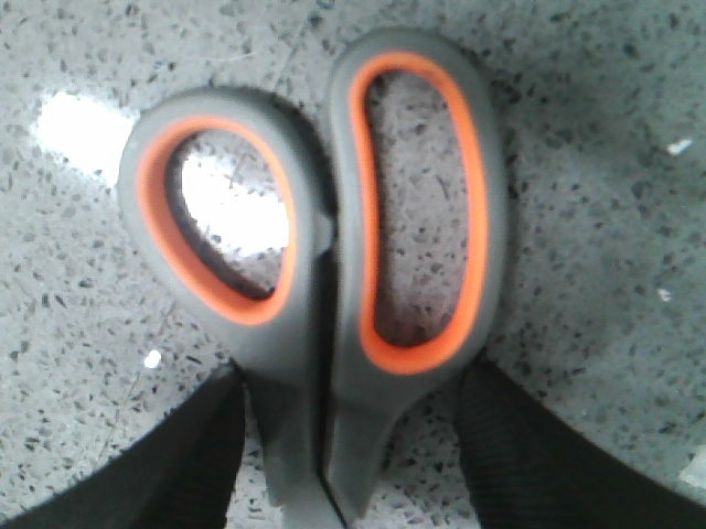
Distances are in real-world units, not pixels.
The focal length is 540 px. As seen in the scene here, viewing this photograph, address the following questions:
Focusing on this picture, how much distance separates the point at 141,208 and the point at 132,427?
5.4 centimetres

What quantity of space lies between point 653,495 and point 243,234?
8.0 cm

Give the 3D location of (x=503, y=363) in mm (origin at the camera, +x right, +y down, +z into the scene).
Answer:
(32, 23, 114)

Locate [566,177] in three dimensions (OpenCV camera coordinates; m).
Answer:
(0.041, -0.014, 0.103)

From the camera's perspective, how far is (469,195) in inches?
3.99

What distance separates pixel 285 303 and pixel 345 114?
37 mm

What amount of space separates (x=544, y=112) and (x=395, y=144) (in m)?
0.03

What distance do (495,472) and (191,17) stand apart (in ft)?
0.33

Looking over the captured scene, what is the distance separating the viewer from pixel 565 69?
0.10 metres

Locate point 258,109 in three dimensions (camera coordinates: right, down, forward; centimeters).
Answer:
(-1.6, -2.5, 9.6)

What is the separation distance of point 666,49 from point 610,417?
73 millimetres

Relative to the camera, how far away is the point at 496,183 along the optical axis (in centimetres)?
9.7

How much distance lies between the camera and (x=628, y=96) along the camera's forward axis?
0.324 ft

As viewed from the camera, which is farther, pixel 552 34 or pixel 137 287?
pixel 137 287

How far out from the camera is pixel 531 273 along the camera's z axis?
0.11 metres

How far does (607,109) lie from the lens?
100 mm

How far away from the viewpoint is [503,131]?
0.10 metres

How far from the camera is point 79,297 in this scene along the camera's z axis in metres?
0.12

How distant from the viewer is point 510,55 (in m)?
0.10
